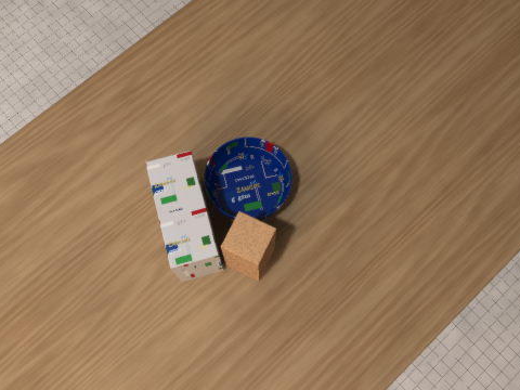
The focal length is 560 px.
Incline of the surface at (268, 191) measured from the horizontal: 0 deg
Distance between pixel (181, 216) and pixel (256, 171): 15.1 centimetres
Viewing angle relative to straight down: 18 deg
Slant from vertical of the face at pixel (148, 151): 90 deg
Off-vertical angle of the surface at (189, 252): 90 deg
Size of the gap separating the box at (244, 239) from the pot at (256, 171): 0.8 centimetres
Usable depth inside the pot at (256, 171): 4.4 centimetres
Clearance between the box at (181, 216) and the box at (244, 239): 0.5 centimetres
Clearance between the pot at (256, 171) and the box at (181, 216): 0.5 centimetres
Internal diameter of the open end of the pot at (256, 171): 10.8 centimetres
